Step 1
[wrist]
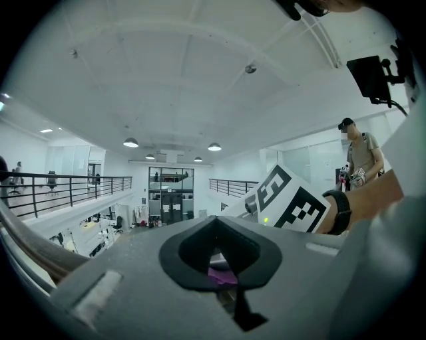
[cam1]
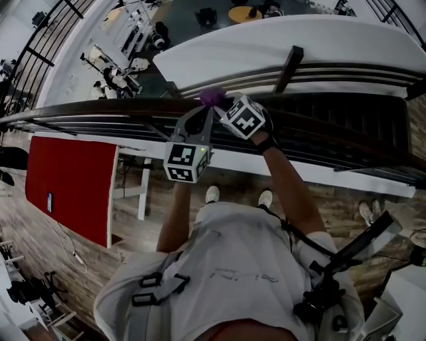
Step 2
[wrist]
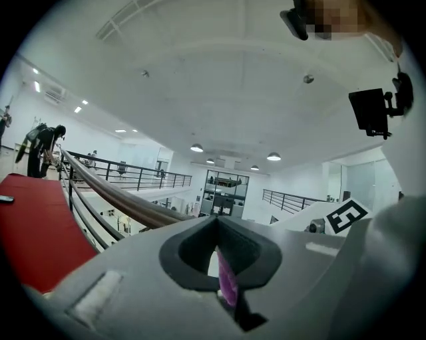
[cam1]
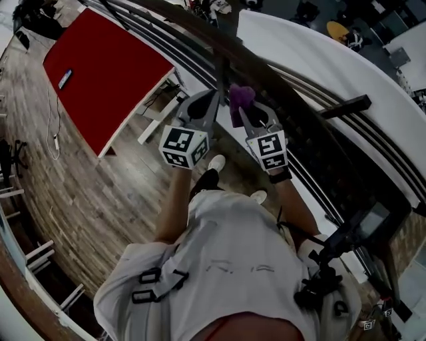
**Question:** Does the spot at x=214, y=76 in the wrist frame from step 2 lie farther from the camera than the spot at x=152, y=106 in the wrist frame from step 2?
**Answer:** no

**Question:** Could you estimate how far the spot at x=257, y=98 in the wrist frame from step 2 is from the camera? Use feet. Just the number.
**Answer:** 8.3

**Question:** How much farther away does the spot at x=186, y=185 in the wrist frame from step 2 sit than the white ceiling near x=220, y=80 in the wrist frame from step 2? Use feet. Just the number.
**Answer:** 16.9

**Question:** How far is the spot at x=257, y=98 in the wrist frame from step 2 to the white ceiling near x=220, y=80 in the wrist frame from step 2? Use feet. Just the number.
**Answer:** 4.0

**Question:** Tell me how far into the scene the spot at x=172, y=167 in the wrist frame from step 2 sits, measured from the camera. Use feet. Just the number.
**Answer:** 18.7

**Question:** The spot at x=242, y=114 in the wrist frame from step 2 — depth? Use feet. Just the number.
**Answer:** 10.9

